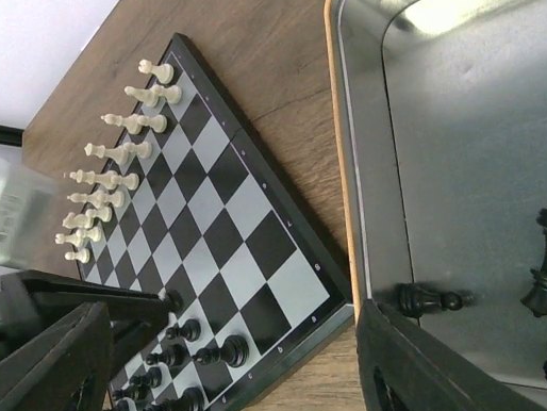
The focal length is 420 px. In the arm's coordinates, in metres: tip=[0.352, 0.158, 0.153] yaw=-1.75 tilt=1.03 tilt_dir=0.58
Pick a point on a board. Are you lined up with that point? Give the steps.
Board: pixel (215, 227)
Where the gripper would land if lowered straight down: (464, 305)
Error right in the image ~ -0.157 m
Error up in the image ~ 0.047 m
Image right, in the arm's axes = (cos(yaw), sin(yaw)) = (cos(-1.75), sin(-1.75)) = (-0.178, -0.984)
Image up, in the arm's axes = (-sin(yaw), cos(yaw)) = (0.984, -0.178)
Move = error right * image right + error up * image up = -0.157 * (-0.178, -0.984) + 0.047 * (0.984, -0.178) = (0.074, 0.146) m
Target = tip + move = (0.352, 0.158) + (0.074, 0.146) = (0.426, 0.304) m
Distance to move = sqrt(0.074**2 + 0.146**2) = 0.164 m
Lined up (within 0.02 m)? 0.164 >= 0.02, so no
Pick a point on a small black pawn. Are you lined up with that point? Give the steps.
Small black pawn: pixel (234, 351)
Where the gripper would land if lowered straight down: (464, 305)
Error right in the image ~ -0.131 m
Error up in the image ~ -0.033 m
Image right, in the arm's axes = (cos(yaw), sin(yaw)) = (cos(-1.75), sin(-1.75)) = (-0.178, -0.984)
Image up, in the arm's axes = (-sin(yaw), cos(yaw)) = (0.984, -0.178)
Move = error right * image right + error up * image up = -0.131 * (-0.178, -0.984) + (-0.033) * (0.984, -0.178) = (-0.009, 0.135) m
Target = tip + move = (0.352, 0.158) + (-0.009, 0.135) = (0.343, 0.293) m
Distance to move = sqrt((-0.009)**2 + 0.135**2) = 0.135 m
Lined up (within 0.02 m)? 0.135 >= 0.02, so no
